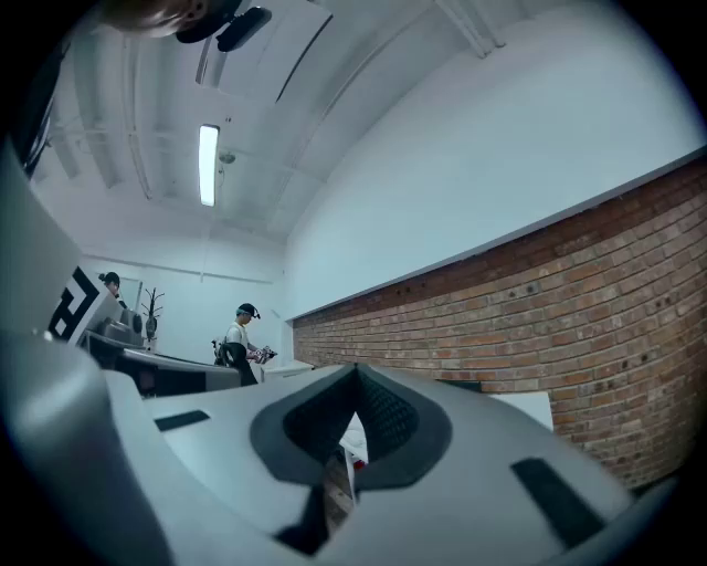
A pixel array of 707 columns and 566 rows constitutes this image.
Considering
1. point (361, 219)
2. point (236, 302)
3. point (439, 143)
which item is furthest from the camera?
point (236, 302)

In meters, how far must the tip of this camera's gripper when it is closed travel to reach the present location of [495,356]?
0.87

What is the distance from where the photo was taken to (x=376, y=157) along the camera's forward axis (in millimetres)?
1276

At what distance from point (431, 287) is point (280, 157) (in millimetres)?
2294

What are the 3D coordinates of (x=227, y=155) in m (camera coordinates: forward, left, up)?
(1.394, 1.520, 1.503)

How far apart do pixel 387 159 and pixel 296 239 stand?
2057 millimetres

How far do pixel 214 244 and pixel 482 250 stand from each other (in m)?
3.68

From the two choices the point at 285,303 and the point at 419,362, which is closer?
the point at 419,362

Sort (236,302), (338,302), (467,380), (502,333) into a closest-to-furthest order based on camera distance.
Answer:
(502,333) → (467,380) → (338,302) → (236,302)

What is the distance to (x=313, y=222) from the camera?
2.21 metres

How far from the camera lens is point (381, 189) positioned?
46.15 inches

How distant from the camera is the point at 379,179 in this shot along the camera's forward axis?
1.21 metres

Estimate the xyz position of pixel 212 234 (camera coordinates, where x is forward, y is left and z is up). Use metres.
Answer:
(2.496, 2.665, 0.887)

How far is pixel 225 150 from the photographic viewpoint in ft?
4.57

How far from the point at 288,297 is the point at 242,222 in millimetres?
1760

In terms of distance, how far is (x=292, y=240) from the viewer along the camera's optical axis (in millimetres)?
2996

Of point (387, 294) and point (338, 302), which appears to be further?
point (338, 302)

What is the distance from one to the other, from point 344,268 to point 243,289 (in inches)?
87.36

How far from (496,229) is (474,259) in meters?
0.22

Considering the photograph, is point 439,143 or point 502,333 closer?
point 502,333

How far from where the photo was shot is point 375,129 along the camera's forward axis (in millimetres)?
1357

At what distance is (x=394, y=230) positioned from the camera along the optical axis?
40.36 inches

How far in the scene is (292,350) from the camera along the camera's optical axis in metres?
2.65

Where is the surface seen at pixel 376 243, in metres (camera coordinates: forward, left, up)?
(1.151, -0.143, 0.272)

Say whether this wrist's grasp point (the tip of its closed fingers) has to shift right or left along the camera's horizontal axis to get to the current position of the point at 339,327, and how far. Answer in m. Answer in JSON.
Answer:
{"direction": "left", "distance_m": 0.154}

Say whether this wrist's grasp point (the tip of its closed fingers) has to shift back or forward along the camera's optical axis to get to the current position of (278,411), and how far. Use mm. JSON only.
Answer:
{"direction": "back", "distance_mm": 57}

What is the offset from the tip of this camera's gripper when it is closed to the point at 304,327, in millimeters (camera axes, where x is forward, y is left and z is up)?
(2248, 748, -613)
